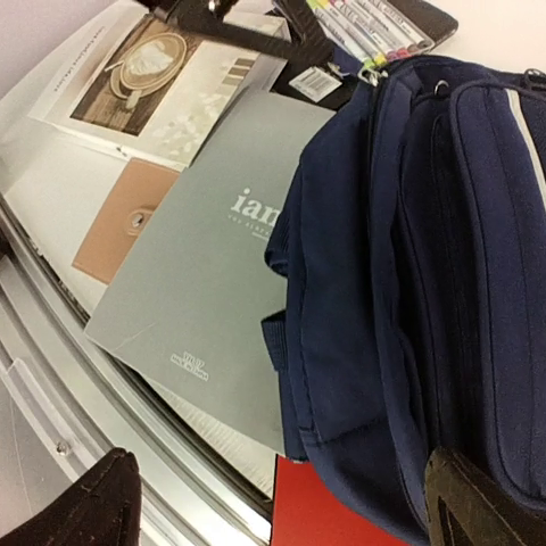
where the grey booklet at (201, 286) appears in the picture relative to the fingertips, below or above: above
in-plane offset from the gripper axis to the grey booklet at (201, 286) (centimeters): left by 5.5, then down by 2.3
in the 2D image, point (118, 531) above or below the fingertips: below
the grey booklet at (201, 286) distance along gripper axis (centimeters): 14.5
